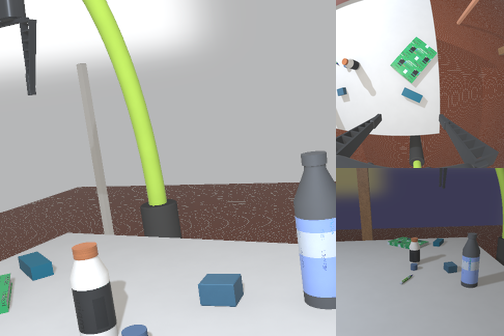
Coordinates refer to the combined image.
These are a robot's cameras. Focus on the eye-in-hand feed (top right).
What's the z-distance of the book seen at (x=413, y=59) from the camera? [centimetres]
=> 46.2 cm.
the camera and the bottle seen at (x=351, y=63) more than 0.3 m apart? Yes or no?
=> Yes.
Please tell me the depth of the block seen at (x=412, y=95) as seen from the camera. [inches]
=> 17.9 in.
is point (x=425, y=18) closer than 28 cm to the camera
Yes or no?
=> No.
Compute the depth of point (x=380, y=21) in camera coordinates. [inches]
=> 18.4 in.
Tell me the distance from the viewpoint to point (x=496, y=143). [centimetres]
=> 140.4 cm.
